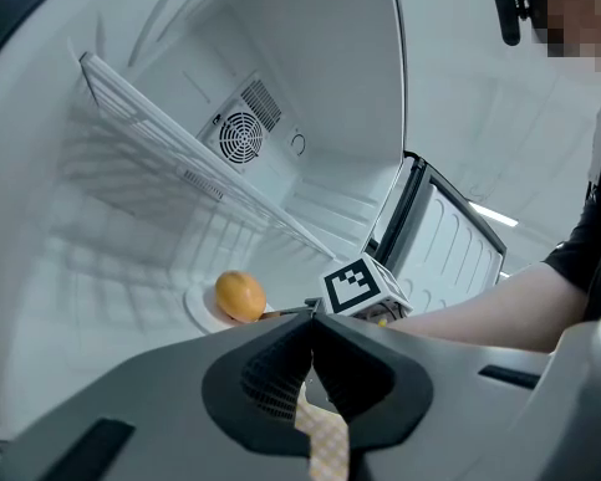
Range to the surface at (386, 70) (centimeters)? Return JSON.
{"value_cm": 17.2}
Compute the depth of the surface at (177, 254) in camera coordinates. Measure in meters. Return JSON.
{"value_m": 0.277}
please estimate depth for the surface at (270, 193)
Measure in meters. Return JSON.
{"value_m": 0.381}
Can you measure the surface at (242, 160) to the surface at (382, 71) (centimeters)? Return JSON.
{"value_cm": 25.4}
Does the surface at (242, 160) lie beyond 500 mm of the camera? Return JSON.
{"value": false}
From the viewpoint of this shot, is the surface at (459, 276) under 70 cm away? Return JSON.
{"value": true}
